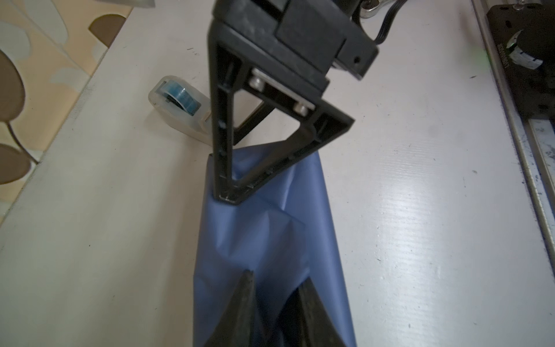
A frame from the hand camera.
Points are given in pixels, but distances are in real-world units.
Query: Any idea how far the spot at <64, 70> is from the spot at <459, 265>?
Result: The 3D distance between the spot at <64, 70> and the spot at <459, 265> comes to 27.4 inches.
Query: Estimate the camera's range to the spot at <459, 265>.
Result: The z-distance from the camera to the spot at <459, 265> is 8.0 inches.
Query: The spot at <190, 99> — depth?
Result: The spot at <190, 99> is at a depth of 10.7 inches.
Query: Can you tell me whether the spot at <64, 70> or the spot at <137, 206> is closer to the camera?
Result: Comparing the spot at <64, 70> with the spot at <137, 206>, the nearer to the camera is the spot at <137, 206>.
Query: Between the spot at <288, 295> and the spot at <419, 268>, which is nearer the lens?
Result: Between the spot at <419, 268> and the spot at <288, 295>, the one more in the foreground is the spot at <288, 295>.
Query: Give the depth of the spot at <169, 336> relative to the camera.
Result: The depth of the spot at <169, 336> is 8.4 inches.
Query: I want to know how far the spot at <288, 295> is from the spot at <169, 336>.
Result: The distance from the spot at <288, 295> to the spot at <169, 336> is 8.7 inches.
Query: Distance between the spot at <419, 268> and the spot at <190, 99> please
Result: The spot at <419, 268> and the spot at <190, 99> are 13.4 inches apart.
